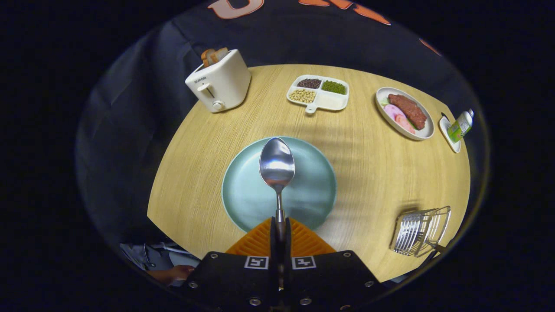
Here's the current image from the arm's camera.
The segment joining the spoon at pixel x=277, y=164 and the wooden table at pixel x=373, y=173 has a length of 19.5 cm.
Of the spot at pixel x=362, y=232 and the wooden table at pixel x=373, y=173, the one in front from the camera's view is the spot at pixel x=362, y=232.
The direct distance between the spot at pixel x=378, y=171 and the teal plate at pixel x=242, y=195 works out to 27.2 cm.
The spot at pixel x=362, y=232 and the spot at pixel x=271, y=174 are 20.6 cm apart.
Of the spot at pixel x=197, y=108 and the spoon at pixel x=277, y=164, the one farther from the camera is the spot at pixel x=197, y=108.
